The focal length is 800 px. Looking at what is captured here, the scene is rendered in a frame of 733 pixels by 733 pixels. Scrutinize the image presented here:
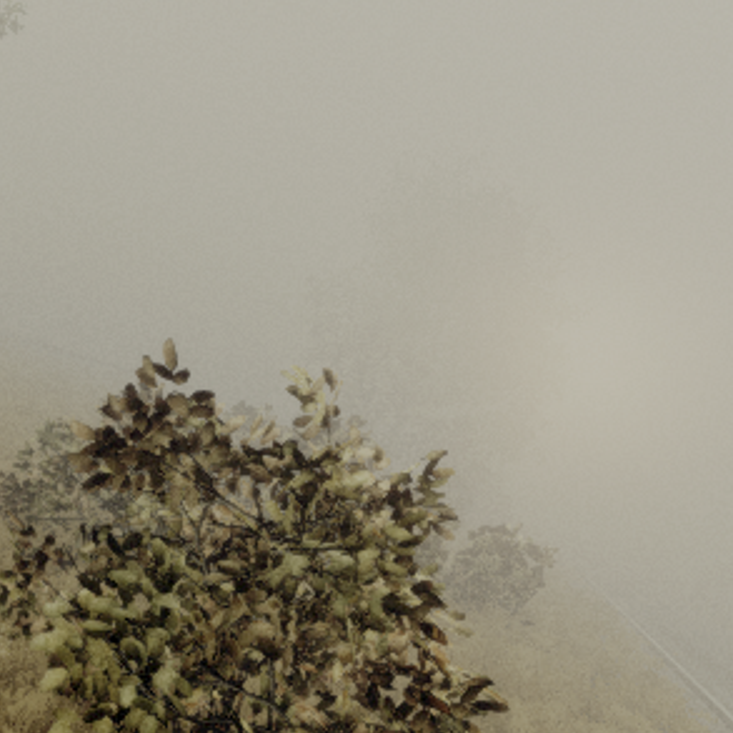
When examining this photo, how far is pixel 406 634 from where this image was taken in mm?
4720

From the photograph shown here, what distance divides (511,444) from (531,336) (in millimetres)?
6489

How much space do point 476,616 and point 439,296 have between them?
33.0 metres

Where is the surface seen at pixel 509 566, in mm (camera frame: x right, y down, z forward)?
(3412, 5110, 20729)

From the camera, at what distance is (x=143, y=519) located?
5425 millimetres

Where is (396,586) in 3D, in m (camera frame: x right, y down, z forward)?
(0.14, 1.26, 4.56)

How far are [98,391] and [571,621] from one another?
24265 mm

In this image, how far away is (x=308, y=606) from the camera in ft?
16.9

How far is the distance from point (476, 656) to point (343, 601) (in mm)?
12091

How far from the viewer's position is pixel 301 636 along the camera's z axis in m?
4.80

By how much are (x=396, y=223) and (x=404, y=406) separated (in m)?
10.9

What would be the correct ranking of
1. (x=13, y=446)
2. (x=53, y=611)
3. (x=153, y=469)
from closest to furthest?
(x=53, y=611) → (x=153, y=469) → (x=13, y=446)

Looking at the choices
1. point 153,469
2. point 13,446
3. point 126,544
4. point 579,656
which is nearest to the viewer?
point 153,469

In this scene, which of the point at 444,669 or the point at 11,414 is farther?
the point at 11,414

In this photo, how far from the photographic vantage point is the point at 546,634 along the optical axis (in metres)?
19.3

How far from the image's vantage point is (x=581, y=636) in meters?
21.6

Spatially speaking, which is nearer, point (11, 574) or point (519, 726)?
point (11, 574)
